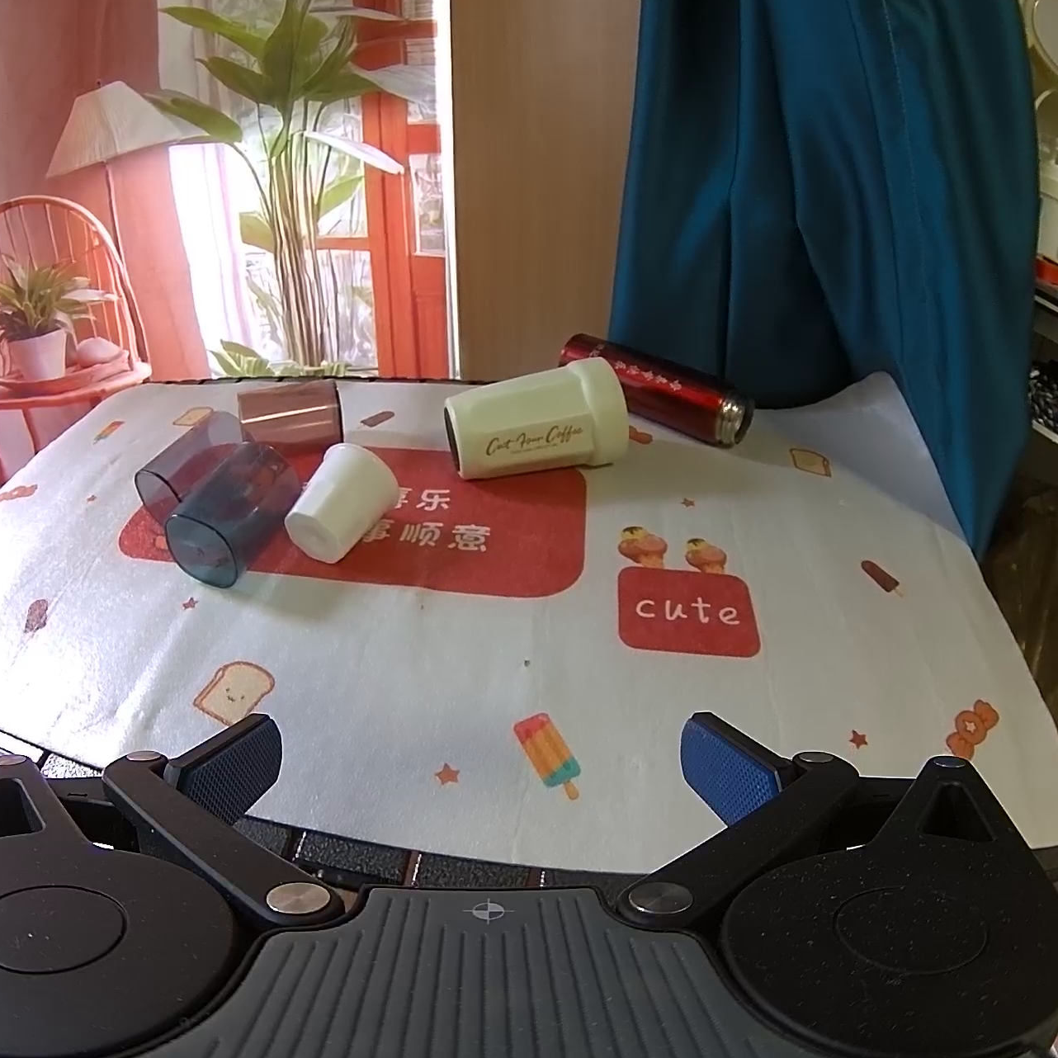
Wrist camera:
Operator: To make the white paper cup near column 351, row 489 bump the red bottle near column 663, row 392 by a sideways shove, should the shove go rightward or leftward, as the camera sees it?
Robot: Rightward.
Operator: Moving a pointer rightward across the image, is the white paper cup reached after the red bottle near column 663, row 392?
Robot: No.
